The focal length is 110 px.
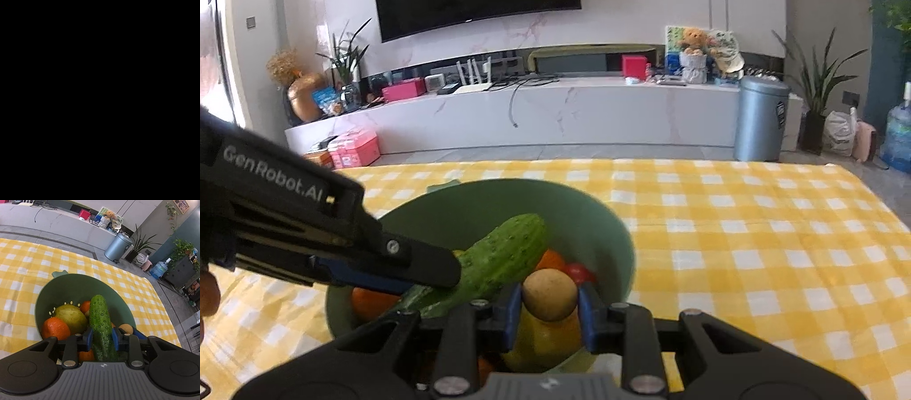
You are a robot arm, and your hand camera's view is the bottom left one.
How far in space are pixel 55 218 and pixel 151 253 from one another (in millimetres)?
2048

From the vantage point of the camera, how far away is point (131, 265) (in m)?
1.914

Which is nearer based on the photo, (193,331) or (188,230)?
(188,230)

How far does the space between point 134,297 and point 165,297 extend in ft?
6.564

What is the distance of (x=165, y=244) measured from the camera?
2031 mm

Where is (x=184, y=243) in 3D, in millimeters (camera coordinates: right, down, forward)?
(1974, -1352, 1902)

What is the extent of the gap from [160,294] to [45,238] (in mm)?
2090

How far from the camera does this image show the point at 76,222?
1.217 meters

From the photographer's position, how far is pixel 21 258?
0.869 ft

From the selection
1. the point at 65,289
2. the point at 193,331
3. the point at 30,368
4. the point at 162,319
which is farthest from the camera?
the point at 193,331

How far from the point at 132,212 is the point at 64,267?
1.811m

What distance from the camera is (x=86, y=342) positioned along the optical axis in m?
0.099

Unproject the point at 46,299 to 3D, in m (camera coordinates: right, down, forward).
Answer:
(-0.089, -0.001, 0.178)

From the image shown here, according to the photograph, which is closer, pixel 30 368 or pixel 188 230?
pixel 30 368

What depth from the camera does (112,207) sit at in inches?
51.80

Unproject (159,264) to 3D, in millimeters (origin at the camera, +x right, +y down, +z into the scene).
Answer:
(1287, -780, 2167)

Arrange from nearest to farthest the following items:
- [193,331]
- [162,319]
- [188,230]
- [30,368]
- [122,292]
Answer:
[30,368], [122,292], [162,319], [188,230], [193,331]

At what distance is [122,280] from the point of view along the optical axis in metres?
0.480

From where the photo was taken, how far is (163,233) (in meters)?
1.792

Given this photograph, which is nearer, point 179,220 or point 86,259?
point 86,259

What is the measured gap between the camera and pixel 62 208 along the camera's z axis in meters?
1.194

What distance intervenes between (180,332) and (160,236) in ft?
6.290

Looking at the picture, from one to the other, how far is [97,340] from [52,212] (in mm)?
1532
